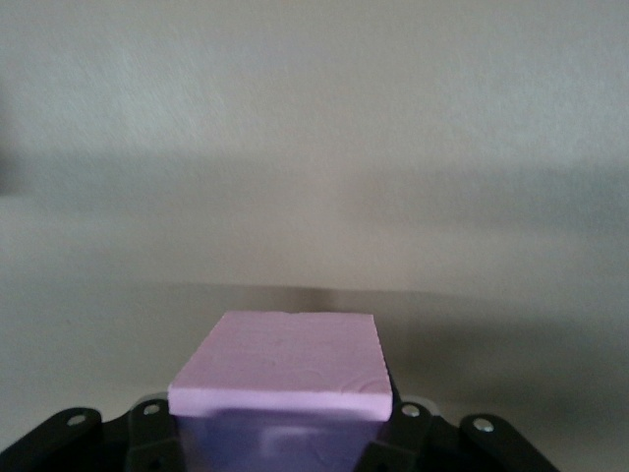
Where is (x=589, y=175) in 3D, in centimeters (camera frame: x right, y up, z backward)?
(13.2, 3.1, -18.3)

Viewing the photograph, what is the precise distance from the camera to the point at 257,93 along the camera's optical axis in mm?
186

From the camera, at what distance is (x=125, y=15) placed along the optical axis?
0.595 feet

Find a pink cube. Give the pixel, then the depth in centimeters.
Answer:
(284, 359), 12.1 centimeters

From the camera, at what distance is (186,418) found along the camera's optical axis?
109 millimetres

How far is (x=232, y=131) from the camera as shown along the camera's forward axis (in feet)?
0.625

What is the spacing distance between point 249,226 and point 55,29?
0.439 ft

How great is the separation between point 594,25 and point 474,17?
5.2 cm

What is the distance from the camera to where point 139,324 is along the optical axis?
219mm

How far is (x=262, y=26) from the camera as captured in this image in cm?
17.8

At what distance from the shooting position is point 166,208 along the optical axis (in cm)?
20.2

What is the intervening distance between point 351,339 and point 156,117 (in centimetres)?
14.6

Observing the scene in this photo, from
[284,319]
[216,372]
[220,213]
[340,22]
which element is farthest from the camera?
[220,213]

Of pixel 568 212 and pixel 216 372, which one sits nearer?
pixel 216 372

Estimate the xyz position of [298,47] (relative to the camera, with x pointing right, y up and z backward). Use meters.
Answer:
(-0.009, 0.091, -0.179)

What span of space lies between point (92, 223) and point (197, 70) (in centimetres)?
10.0

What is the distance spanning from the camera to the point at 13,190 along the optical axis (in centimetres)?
20.6

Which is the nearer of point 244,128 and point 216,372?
point 216,372
